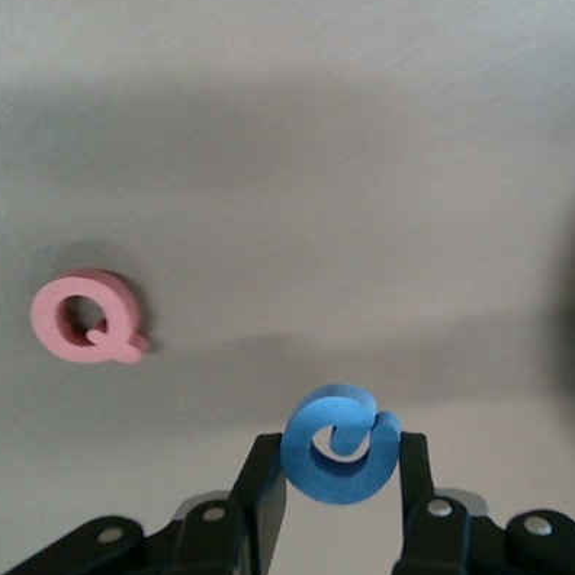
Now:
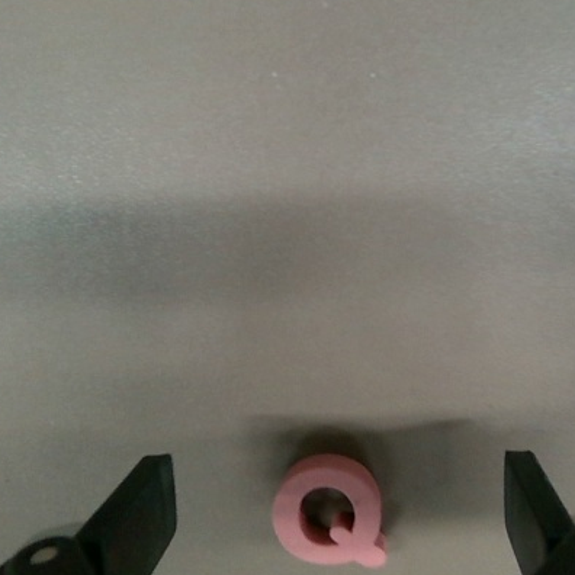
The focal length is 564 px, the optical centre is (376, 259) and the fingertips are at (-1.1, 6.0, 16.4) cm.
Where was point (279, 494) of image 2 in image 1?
[38, 295]
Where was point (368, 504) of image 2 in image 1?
[116, 308]
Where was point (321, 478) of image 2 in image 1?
[79, 287]
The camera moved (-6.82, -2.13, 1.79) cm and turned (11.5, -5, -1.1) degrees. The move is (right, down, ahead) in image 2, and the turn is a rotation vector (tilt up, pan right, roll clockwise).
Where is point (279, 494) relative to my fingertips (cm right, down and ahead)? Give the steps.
In image 1: (38, 295)
Lens distortion: small
With the camera's turn undone = (38, 295) rotated by (-11.5, 5, 1.1) degrees = (91, 401)
Parallax in x = 91 − 279 = -188 px
Pixels from centre = 91 − 376 = -285 px
Depth = (focal length × move right − pixels from centre × move ahead) ÷ parallax = (564 × (-6.82) − (-285) × 1.79) ÷ (-188) = (-3846.48 − (-510.15)) ÷ (-188) = -3336.33 ÷ (-188) = 17.7 cm
Right of the camera = (x − centre x) × depth ÷ focal length = (279 − 376) × 17.7 ÷ 564 = -3.0 cm
Down from the camera = (y − centre y) × depth ÷ focal length = (494 − 259) × 17.7 ÷ 564 = 7.4 cm
Offset = (right, down, depth) − fingertips = (-3.0, 7.4, 17.7) − (-1.1, 6.0, 16.4) = (-1.9, 1.4, 1.3) cm
Between the fingers? maybe
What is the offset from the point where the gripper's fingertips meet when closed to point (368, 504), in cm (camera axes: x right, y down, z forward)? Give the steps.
In image 1: (116, 308)
Lens distortion: small
With the camera's turn undone = (116, 308) rotated by (-11.5, 5, 1.1) degrees = (163, 417)
Parallax in x = 163 − 368 = -205 px
Pixels from centre = 163 − 376 = -213 px
Depth = (focal length × move right − pixels from centre × move ahead) ÷ parallax = (564 × (-6.82) − (-213) × 1.79) ÷ (-205) = (-3846.48 − (-381.27)) ÷ (-205) = -3465.21 ÷ (-205) = 16.9 cm
Right of the camera = (x − centre x) × depth ÷ focal length = (368 − 376) × 16.9 ÷ 564 = -0.2 cm
Down from the camera = (y − centre y) × depth ÷ focal length = (504 − 259) × 16.9 ÷ 564 = 7.3 cm
Offset = (right, down, depth) − fingertips = (-0.2, 7.3, 16.9) − (-1.1, 6.0, 16.4) = (0.9, 1.3, 0.5) cm
Between the fingers? maybe
